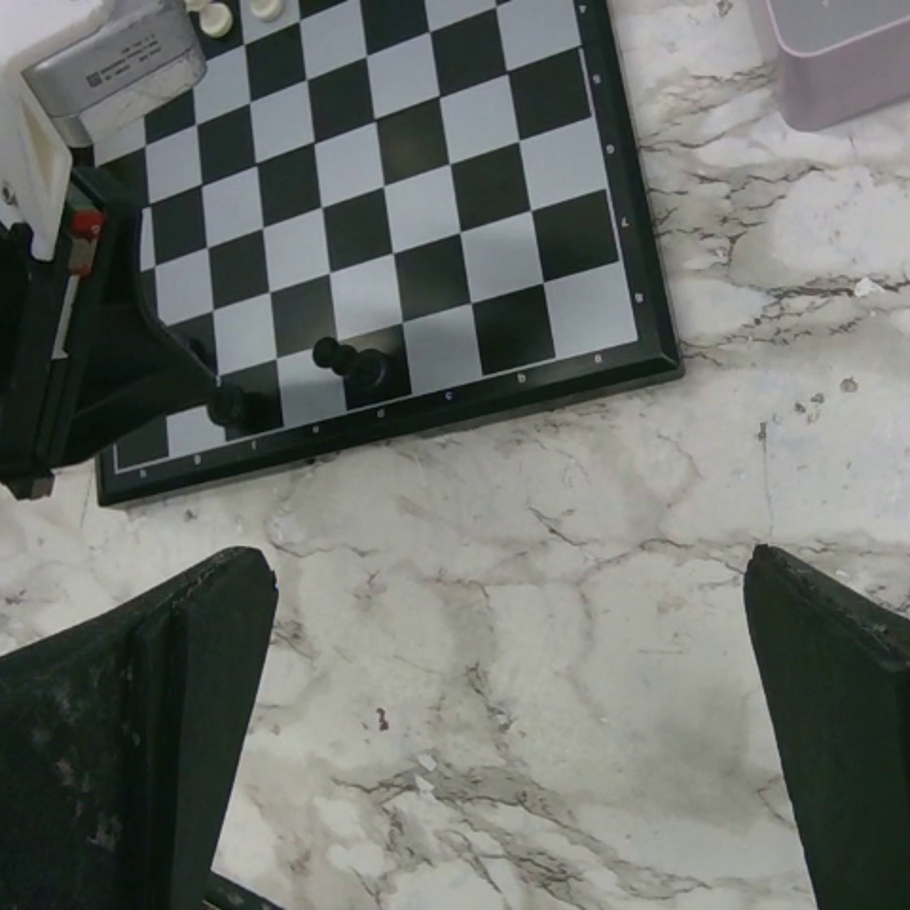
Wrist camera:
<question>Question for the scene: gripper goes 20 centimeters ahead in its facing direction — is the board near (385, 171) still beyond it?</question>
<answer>Yes</answer>
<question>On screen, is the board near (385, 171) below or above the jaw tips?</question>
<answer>Above</answer>
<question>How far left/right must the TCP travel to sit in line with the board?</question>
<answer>5.9 centimeters left</answer>
